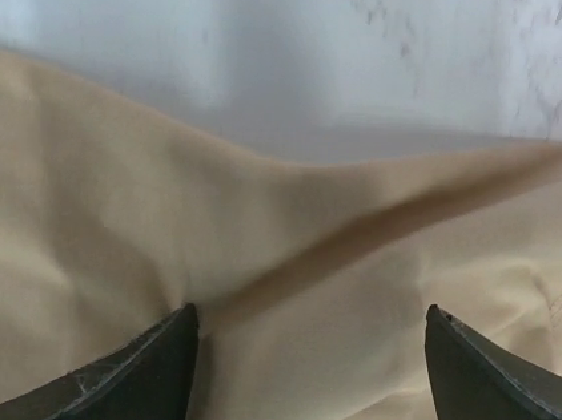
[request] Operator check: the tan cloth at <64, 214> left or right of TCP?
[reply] Left
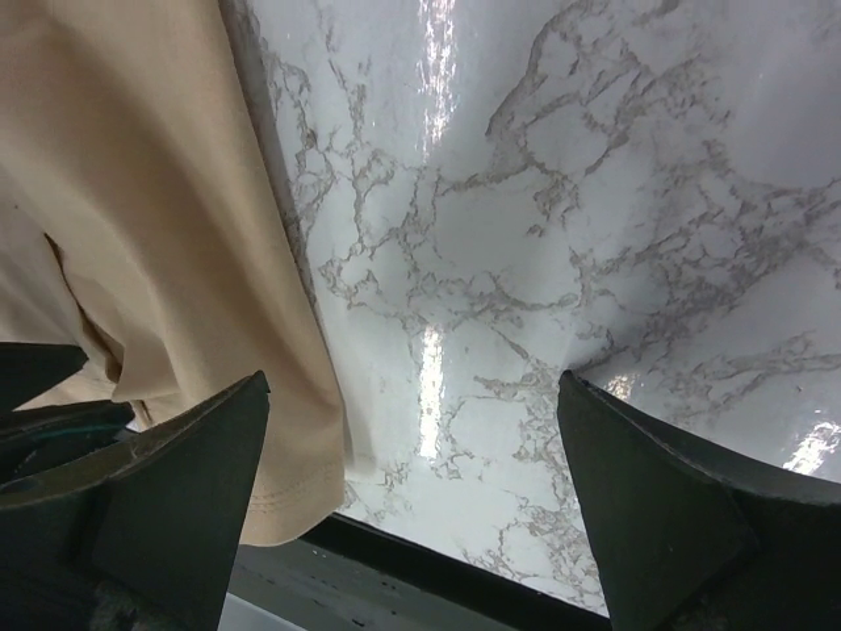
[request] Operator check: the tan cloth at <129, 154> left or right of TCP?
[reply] Left
